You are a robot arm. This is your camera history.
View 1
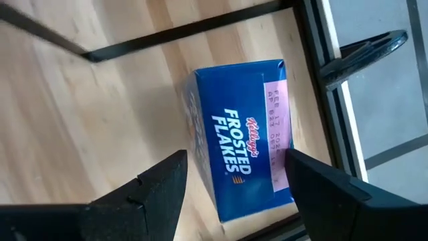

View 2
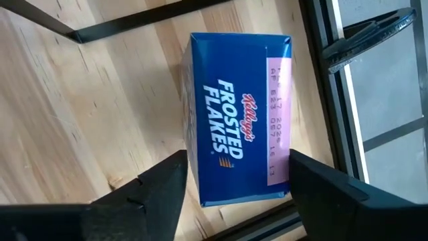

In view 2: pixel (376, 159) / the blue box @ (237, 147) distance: 128.7 centimetres
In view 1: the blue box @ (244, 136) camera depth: 9.3 centimetres
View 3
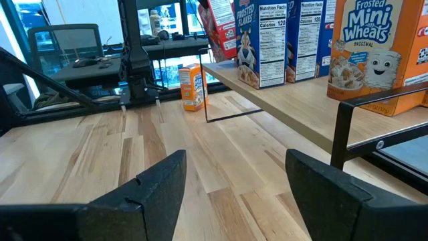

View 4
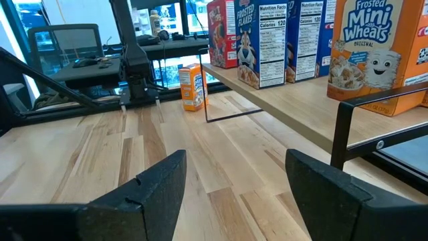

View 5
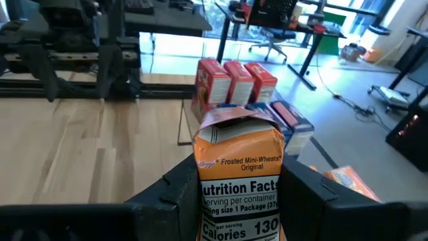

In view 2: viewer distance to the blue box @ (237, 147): 8.9 centimetres
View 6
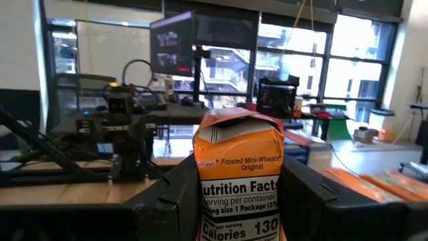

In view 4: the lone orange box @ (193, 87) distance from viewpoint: 60.9 centimetres
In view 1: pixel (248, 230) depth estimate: 23.6 centimetres
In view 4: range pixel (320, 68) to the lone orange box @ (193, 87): 36.7 centimetres
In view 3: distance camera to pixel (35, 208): 3.6 centimetres
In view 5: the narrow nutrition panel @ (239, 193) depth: 8.5 centimetres
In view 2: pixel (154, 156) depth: 20.7 centimetres
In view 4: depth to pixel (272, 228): 26.5 centimetres
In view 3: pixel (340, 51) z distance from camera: 22.0 centimetres
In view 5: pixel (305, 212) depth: 6.7 centimetres
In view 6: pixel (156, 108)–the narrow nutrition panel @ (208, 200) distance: 113.5 centimetres
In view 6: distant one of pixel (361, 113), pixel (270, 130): Pixel (361, 113)
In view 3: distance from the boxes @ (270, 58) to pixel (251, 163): 19.1 centimetres
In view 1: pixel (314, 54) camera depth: 22.3 centimetres
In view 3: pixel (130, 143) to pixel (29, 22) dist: 348.6 centimetres
